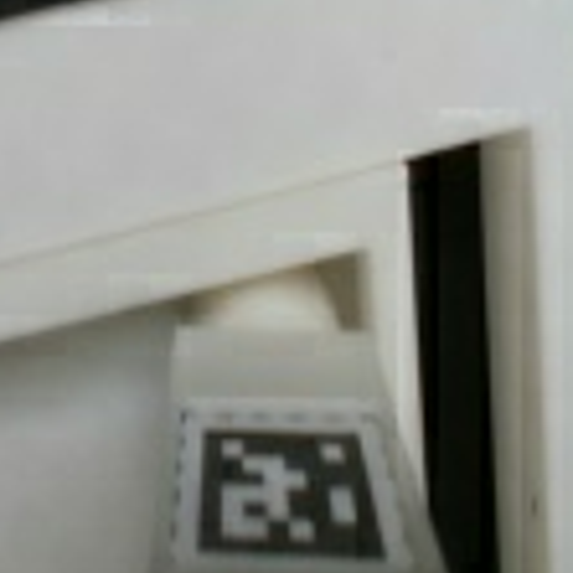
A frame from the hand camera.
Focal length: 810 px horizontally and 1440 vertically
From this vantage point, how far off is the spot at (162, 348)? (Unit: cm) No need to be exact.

15 cm

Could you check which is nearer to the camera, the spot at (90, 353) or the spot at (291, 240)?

the spot at (291, 240)

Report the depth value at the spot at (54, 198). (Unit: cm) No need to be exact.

12 cm

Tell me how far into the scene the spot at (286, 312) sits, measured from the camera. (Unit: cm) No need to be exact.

13 cm

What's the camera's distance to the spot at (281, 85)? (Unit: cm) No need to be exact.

12 cm

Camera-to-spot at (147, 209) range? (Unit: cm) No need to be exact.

12 cm

